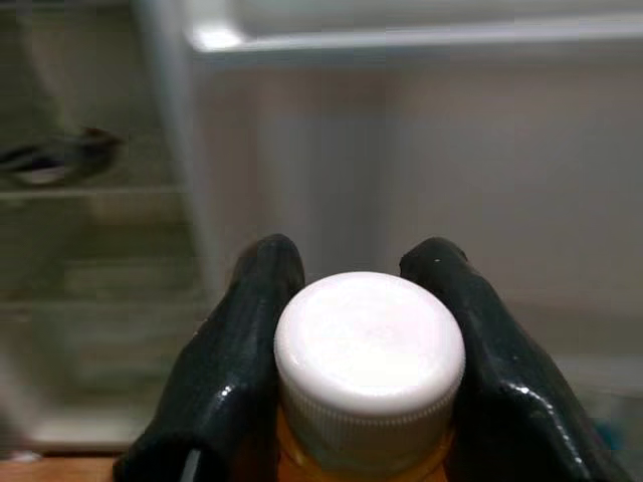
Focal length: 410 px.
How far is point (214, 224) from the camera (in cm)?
28.6
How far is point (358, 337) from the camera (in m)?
0.062
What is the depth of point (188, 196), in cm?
28.0
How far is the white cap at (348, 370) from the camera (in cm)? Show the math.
Real size ≈ 2.7 cm
Edges: (278, 364), (459, 380)
Apparent size = sqrt((459 - 278)^2 + (380 - 364)^2) = 182 px
Distance from the camera = focal length * real size / apparent size = 410 * 2.7 / 182 = 6.1 cm
